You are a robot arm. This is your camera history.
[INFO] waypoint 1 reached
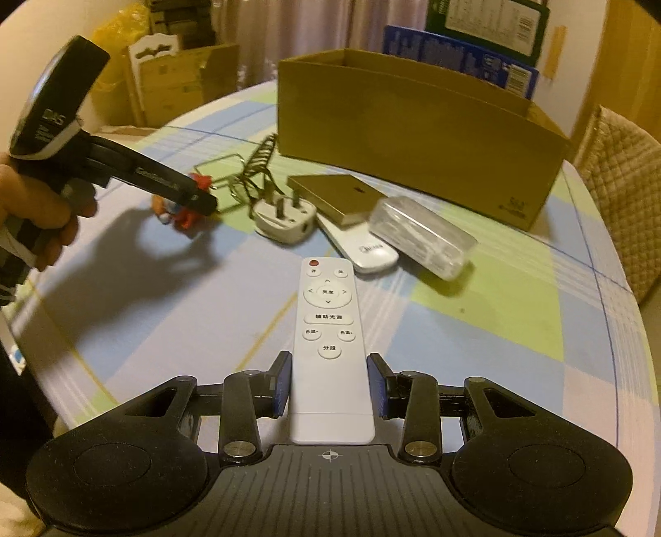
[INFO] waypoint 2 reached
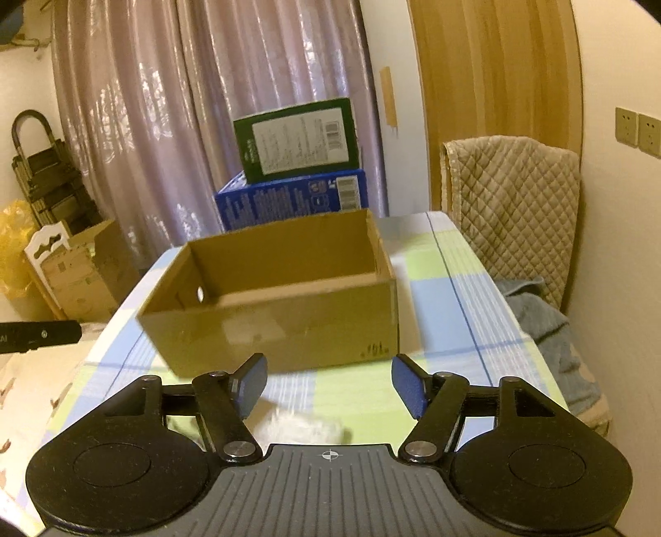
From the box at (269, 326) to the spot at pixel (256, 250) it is 21.8 cm.
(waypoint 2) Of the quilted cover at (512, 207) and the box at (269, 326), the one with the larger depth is the quilted cover.
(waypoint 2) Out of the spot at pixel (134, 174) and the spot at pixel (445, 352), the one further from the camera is the spot at pixel (134, 174).
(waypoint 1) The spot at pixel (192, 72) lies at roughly 91.7 cm from the camera.
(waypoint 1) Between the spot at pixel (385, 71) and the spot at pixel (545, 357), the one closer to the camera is the spot at pixel (545, 357).
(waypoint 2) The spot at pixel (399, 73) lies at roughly 72.5 cm from the camera.
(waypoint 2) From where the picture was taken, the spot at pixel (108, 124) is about 126.8 cm away.
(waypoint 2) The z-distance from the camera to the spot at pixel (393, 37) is 66.7 cm.
